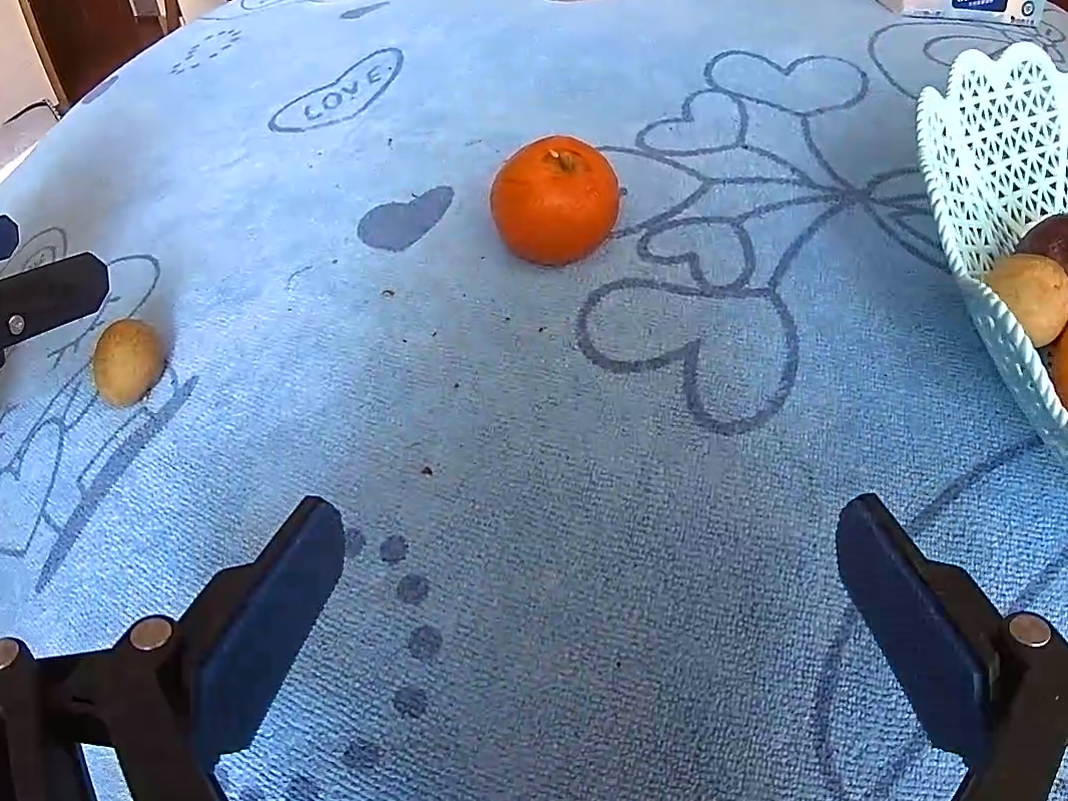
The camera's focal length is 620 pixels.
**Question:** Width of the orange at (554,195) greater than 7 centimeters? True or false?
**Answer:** False

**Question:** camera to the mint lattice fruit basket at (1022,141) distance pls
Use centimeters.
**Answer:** 17.7 centimeters

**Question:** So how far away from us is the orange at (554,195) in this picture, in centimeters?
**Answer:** 17.1 centimeters

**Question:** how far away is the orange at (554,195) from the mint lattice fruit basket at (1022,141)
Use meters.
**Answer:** 0.172 meters

